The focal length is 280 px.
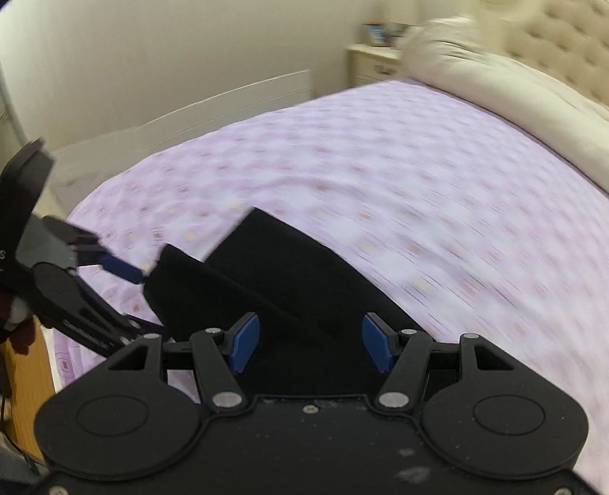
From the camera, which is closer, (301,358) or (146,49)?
(301,358)

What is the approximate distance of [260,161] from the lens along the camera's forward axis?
39.9 cm

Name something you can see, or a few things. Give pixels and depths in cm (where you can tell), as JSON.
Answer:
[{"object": "tufted headboard", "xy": [563, 41]}, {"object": "pants", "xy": [289, 281], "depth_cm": 26.2}]

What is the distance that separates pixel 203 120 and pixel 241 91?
258 mm

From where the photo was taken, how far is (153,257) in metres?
0.290

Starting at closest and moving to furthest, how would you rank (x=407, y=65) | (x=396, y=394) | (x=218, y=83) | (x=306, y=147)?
(x=396, y=394)
(x=306, y=147)
(x=407, y=65)
(x=218, y=83)

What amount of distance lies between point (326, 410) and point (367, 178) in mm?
344

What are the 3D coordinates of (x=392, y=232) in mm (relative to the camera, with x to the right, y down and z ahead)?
(88, -27, 295)

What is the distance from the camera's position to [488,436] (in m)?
0.040

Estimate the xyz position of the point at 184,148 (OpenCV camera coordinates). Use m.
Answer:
(-0.230, -0.199, 0.451)

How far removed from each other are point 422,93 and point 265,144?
0.484m

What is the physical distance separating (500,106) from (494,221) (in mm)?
581

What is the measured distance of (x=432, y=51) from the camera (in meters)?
0.708

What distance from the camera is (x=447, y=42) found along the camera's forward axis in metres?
0.670

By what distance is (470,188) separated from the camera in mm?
344

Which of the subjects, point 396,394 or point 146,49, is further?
point 146,49

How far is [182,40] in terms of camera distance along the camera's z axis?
92.7 cm

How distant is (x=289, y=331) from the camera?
0.226 metres
